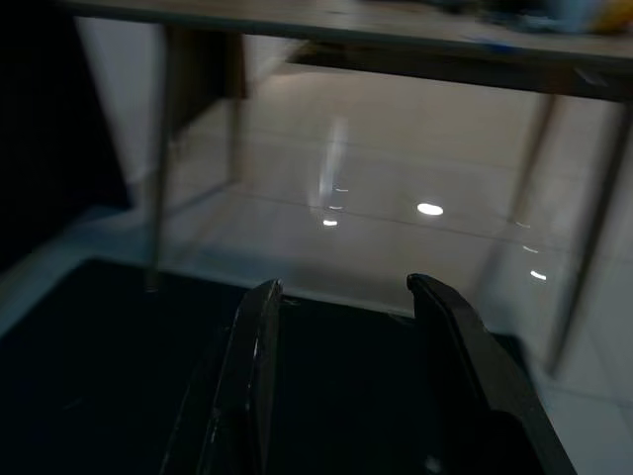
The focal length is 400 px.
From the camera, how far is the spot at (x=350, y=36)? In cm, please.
61.0 cm
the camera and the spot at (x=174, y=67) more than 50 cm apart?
yes
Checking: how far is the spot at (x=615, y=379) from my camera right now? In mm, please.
919 mm
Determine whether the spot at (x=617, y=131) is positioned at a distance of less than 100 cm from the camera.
yes
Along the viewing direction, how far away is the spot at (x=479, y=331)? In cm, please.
8.5 cm
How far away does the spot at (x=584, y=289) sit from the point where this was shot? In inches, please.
33.0 in
